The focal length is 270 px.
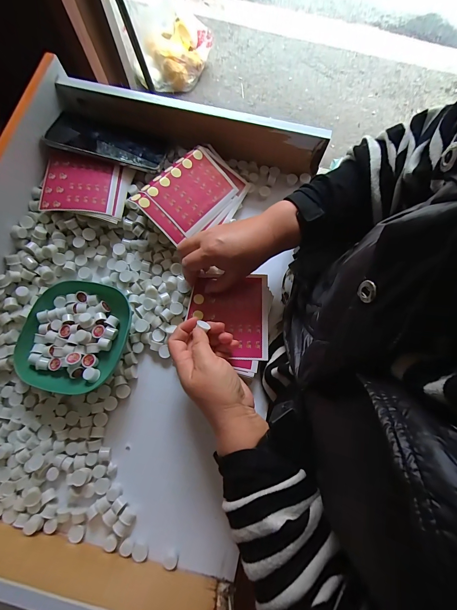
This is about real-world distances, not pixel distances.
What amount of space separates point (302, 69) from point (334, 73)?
0.515ft

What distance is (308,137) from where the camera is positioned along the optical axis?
0.375m

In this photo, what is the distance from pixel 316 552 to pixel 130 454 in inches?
9.21

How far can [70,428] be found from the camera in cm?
34.5

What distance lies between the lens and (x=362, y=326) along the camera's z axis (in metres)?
0.170

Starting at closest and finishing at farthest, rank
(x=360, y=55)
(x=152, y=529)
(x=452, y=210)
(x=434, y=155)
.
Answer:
1. (x=452, y=210)
2. (x=434, y=155)
3. (x=152, y=529)
4. (x=360, y=55)

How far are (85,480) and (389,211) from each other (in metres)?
0.462

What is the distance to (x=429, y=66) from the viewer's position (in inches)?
50.90

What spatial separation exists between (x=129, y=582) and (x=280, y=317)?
337 millimetres

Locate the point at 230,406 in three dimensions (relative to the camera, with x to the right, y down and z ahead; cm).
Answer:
(0.2, 9.7, 26.2)

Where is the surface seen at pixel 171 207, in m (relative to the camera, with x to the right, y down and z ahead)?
(-0.077, -0.133, 0.373)

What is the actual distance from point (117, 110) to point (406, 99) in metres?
1.413

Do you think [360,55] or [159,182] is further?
[360,55]

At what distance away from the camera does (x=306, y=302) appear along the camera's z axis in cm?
37.6

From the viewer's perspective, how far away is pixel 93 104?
1.296 feet

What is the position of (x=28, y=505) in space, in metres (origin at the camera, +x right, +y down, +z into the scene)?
(-0.231, 0.231, 0.316)

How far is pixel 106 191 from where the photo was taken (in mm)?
388

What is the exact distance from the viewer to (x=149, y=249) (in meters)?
0.401

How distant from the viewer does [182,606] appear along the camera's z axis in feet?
0.879

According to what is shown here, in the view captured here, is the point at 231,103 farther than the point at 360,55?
No

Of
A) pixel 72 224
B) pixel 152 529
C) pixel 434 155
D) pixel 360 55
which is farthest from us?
pixel 360 55

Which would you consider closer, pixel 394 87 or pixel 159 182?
pixel 159 182

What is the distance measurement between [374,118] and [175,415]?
144.1 centimetres
